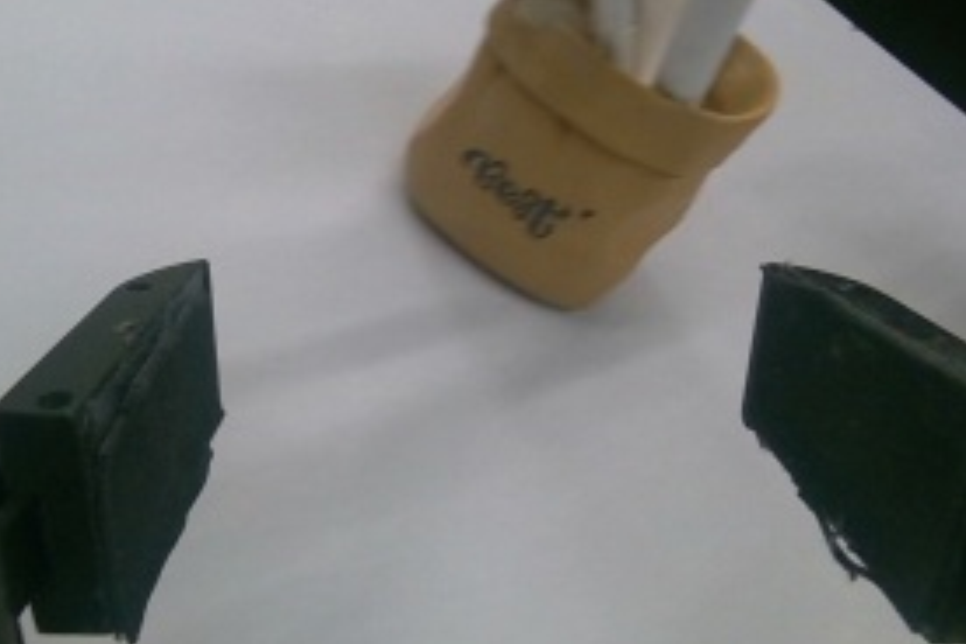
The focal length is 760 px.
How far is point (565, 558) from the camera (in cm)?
18.1
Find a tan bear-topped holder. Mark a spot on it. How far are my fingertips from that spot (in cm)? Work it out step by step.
Where the fingertips would meet: at (473, 311), depth ~ 11.2 cm
Tan bear-topped holder: at (561, 162), depth ~ 19.8 cm
Ahead = object depth - fingertip depth = 19.8 - 11.2 = 8.6 cm
Right of the fingertips ~ 3.1 cm
Down from the fingertips ~ -3.7 cm
Straight-line distance = sqrt(ahead**2 + right**2 + down**2) = sqrt(8.6**2 + 3.1**2 + (-3.7)**2) = 9.9 cm
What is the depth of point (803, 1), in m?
0.506
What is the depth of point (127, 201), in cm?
21.0
